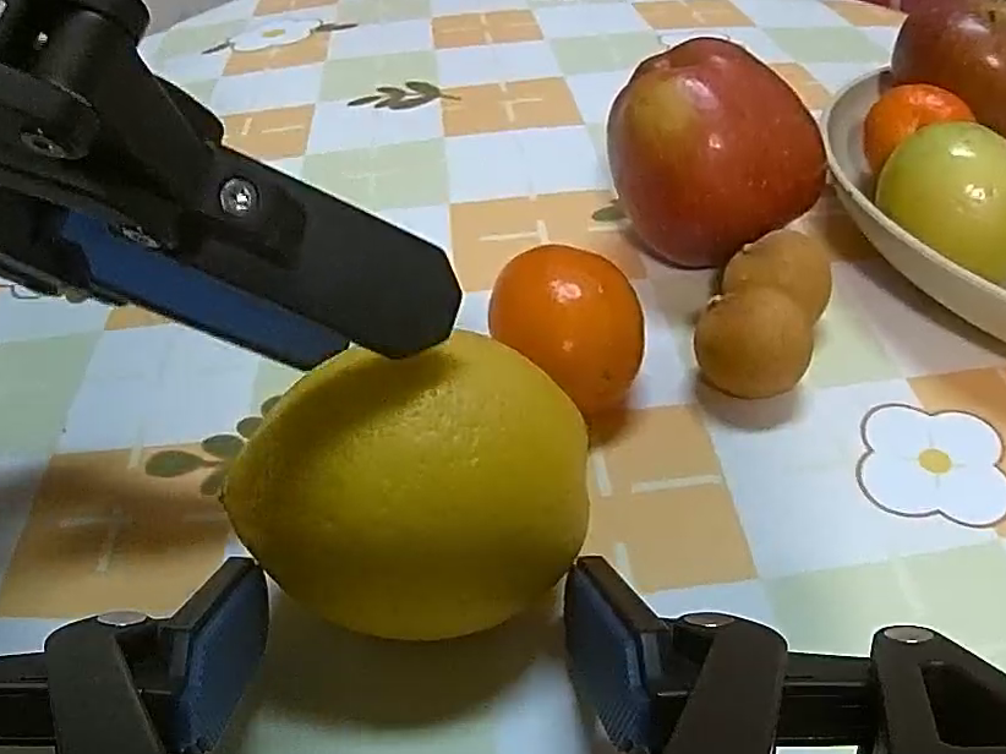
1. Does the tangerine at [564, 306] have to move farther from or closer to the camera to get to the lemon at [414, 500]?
Closer.
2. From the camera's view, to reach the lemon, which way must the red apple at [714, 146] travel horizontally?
Left.
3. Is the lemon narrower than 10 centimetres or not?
Yes.
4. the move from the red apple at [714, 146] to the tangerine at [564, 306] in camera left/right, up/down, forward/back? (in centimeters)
4.2 centimetres left, then 4.2 centimetres down, then 1.9 centimetres back.
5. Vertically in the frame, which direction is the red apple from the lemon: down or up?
Up.
